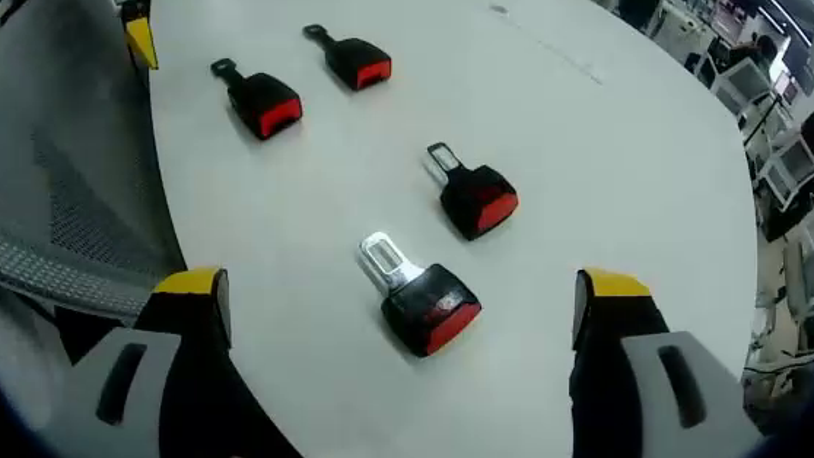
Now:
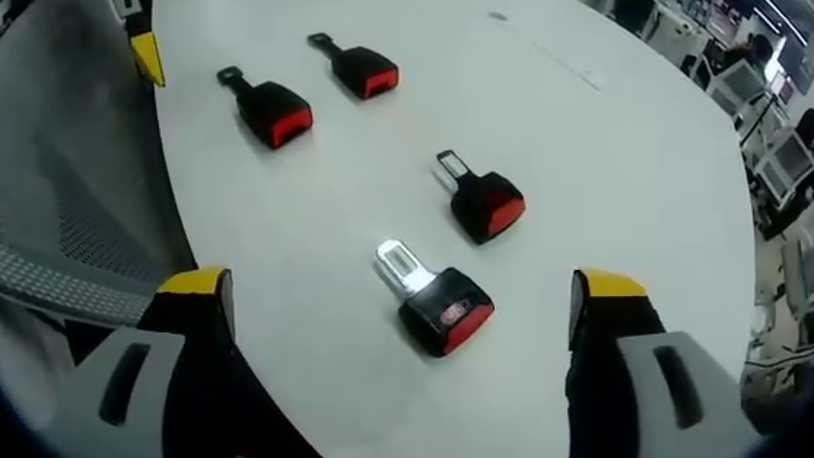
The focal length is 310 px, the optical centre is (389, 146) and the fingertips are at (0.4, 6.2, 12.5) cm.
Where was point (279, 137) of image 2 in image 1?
[268, 128]
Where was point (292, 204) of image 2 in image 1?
[280, 197]
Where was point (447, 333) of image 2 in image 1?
[430, 332]
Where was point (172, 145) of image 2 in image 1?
[163, 132]
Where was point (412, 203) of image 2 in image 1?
[401, 196]
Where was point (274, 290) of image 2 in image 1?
[261, 284]
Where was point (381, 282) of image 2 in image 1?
[365, 277]
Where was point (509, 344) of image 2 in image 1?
[496, 344]
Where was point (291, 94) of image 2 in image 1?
[281, 85]
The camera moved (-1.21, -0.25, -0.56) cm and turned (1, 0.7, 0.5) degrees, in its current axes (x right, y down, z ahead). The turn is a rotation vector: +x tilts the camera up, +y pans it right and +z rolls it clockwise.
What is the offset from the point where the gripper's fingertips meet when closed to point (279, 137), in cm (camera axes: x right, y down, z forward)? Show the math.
In image 1: (268, 128)
Lens distortion: too large to triangulate
Depth by eye ≈ 27.1 cm
Right of the camera ≈ -10.0 cm
Down from the camera ≈ -0.8 cm
From the fingertips = (right, down, depth) - fingertips = (-10.0, -0.8, 27.1) - (0.4, 6.2, 12.5) = (-10.4, -7.0, 14.6) cm
Would the fingertips close on that exact spot? no
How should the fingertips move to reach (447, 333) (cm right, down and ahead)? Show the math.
In image 1: (430, 332)
Lens distortion: too large to triangulate
Depth by eye ≈ 16.2 cm
Right of the camera ≈ 3.6 cm
Down from the camera ≈ 11.5 cm
From the fingertips = (right, down, depth) - fingertips = (3.6, 11.5, 16.2) - (0.4, 6.2, 12.5) = (3.2, 5.3, 3.7) cm
Would the fingertips close on that exact spot? no
